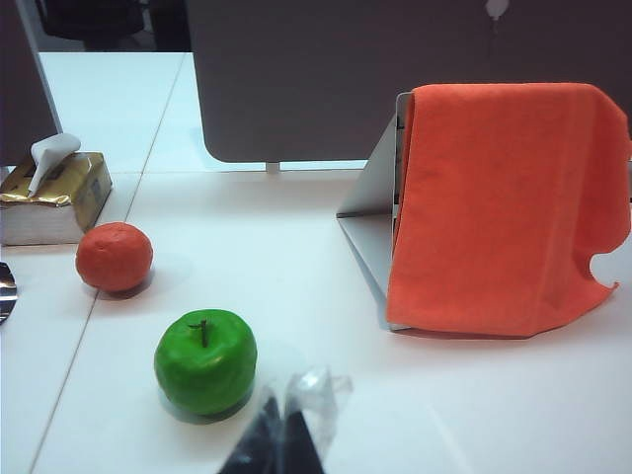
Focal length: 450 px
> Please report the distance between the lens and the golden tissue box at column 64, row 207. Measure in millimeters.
525 mm.
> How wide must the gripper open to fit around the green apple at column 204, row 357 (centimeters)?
7.7 cm.
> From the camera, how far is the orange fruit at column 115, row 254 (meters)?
0.450 m.
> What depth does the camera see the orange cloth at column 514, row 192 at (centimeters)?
42.1 cm.
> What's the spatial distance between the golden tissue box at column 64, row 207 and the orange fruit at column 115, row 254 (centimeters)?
13.0 cm.
